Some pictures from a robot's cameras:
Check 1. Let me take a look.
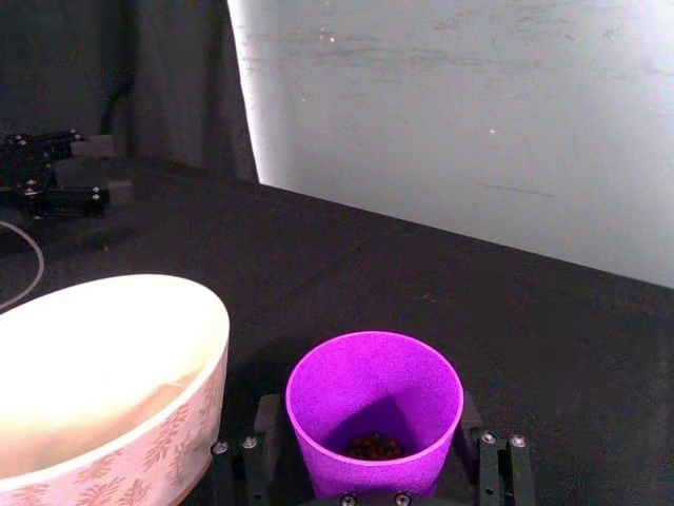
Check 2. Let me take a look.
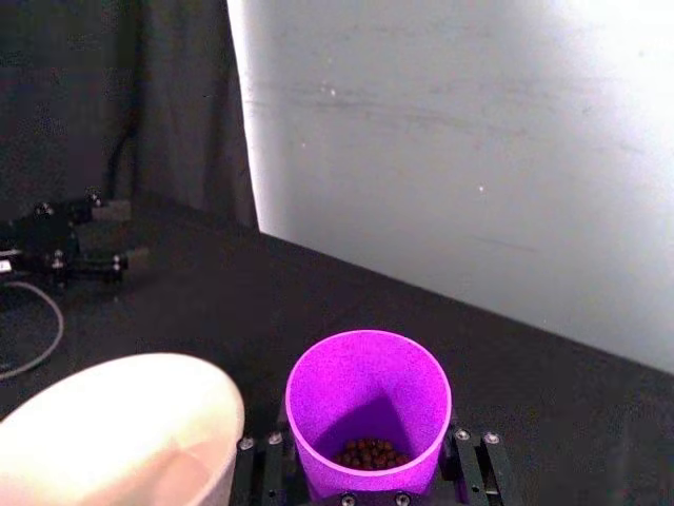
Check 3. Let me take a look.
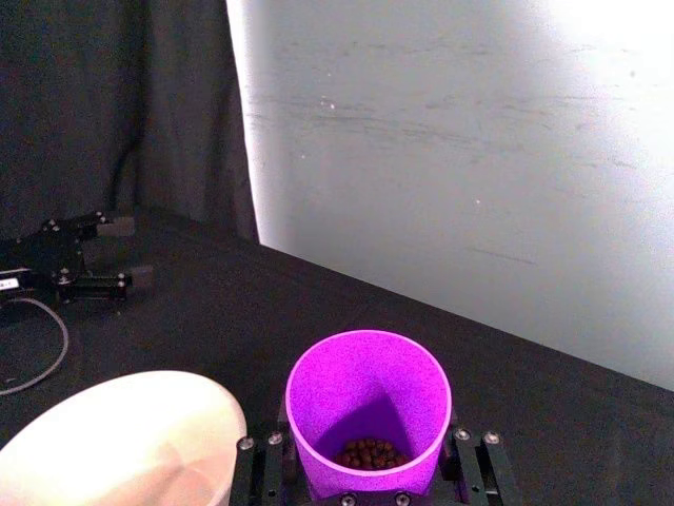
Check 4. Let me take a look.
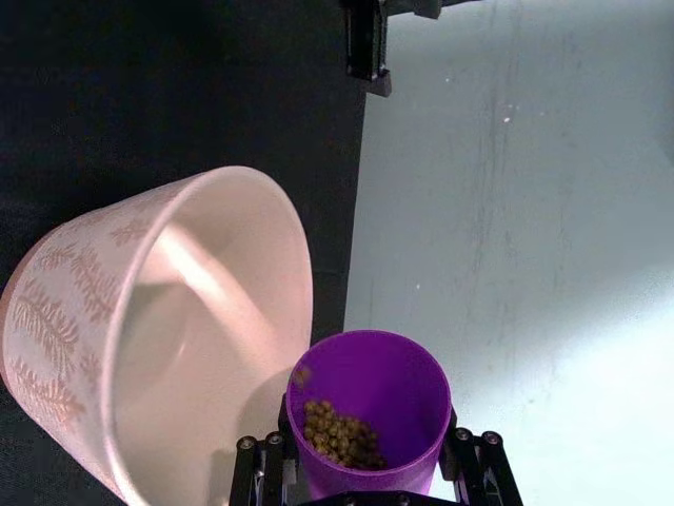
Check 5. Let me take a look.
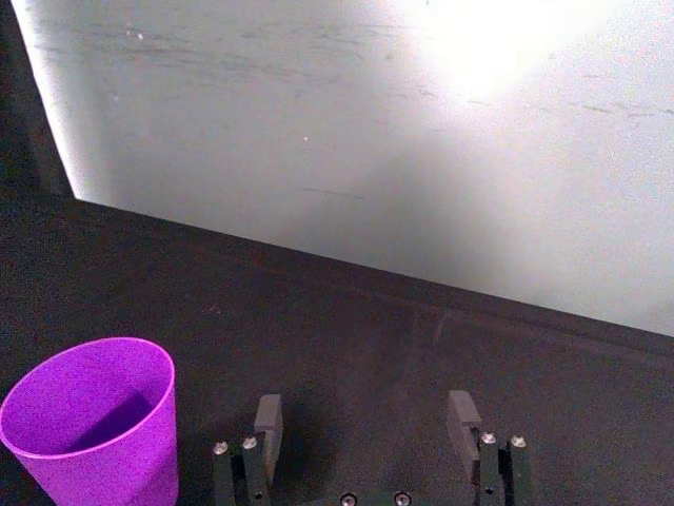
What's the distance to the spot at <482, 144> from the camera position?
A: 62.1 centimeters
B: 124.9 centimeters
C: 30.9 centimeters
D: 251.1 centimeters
A
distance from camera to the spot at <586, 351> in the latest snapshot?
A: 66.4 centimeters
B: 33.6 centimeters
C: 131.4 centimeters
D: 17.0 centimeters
B
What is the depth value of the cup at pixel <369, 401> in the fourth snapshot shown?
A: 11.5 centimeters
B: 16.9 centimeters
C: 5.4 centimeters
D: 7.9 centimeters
B
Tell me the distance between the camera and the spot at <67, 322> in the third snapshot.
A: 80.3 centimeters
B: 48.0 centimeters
B
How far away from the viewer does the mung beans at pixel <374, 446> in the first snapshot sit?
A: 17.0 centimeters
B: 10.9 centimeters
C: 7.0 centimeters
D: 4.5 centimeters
A
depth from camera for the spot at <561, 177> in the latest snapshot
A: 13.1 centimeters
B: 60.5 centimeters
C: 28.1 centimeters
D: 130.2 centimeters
B
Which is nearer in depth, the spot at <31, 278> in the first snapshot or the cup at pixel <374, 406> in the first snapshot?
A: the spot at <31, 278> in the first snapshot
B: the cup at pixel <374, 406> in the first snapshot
B
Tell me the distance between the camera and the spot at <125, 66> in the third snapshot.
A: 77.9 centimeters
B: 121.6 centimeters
A
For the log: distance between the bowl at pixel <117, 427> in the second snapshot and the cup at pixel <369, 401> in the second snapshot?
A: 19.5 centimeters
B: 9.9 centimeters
A
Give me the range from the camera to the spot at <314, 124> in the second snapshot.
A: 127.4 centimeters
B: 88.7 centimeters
B
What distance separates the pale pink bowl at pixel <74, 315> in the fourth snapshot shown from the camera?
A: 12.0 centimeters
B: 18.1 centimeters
A
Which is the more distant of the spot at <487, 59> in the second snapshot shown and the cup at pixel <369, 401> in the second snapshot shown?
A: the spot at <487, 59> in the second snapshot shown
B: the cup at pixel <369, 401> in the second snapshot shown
A
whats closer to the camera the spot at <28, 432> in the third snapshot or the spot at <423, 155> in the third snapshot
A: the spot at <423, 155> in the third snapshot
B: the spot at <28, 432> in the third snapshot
B
